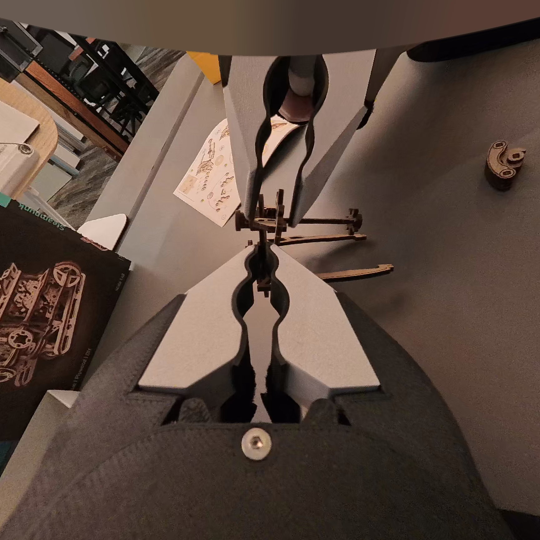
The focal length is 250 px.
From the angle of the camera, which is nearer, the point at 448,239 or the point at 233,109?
the point at 233,109

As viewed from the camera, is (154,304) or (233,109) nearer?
(233,109)

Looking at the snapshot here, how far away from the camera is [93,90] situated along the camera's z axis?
2.06 meters

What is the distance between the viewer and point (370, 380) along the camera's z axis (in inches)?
2.60

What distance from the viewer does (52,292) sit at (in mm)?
251

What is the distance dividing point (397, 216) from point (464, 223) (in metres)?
0.04

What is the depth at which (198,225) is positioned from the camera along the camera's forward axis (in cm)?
30.0

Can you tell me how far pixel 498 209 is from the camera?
15.8 centimetres

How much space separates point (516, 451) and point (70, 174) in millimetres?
4630

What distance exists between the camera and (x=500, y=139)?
0.18 meters

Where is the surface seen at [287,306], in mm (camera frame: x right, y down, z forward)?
(6, 13, 91)

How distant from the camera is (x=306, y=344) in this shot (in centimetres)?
7.6

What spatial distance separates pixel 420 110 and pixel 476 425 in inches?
9.29

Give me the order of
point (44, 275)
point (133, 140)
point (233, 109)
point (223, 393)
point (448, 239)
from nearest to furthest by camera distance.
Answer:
point (223, 393) → point (233, 109) → point (448, 239) → point (44, 275) → point (133, 140)

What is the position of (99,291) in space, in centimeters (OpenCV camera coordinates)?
(-20.1, 2.6, 29.0)

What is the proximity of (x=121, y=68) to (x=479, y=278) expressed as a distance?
267.2 centimetres

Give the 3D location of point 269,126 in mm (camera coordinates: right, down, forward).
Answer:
(0, -74, 129)

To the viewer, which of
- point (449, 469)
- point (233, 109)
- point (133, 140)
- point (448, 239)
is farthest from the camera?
point (133, 140)

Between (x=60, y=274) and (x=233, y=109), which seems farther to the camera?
(x=60, y=274)

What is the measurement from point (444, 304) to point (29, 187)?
17.86 inches

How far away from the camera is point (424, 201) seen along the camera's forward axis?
0.18 m

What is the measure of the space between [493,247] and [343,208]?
3.97 inches

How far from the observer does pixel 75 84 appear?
6.711 feet
